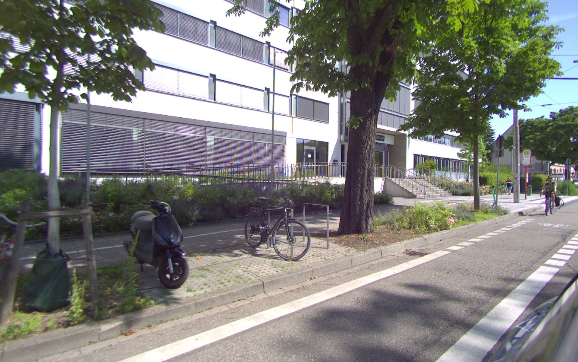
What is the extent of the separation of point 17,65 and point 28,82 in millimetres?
728

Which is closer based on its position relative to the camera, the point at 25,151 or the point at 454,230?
the point at 454,230

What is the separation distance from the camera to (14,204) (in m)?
6.54

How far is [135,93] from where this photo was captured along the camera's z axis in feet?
16.8

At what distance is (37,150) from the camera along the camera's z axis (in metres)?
11.4

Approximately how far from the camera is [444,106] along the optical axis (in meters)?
13.4

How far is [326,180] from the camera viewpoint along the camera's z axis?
14803mm

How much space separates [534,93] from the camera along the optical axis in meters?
13.2

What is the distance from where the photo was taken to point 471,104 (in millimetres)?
13635

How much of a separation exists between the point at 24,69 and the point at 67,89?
1.66 ft

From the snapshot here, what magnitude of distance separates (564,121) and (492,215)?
28.8 m

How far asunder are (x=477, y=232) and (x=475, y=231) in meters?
0.20

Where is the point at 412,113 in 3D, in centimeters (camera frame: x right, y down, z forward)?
(642, -308, 1501)

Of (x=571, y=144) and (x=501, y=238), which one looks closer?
(x=501, y=238)

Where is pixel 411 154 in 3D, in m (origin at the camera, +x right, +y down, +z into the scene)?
(14.04, -2.46, 33.24)

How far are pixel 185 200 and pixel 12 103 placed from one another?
7980 millimetres

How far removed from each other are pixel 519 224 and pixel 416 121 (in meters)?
5.64

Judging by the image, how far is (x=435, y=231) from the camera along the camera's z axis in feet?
26.3

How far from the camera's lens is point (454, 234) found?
337 inches

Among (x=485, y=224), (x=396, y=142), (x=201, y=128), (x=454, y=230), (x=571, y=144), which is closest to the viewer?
(x=454, y=230)

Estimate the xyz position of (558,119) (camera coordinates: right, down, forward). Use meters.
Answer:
(29.21, -5.97, 31.94)

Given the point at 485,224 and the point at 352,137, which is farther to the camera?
the point at 485,224

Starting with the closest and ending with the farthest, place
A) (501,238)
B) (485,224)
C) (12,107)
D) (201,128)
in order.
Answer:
(501,238), (485,224), (12,107), (201,128)
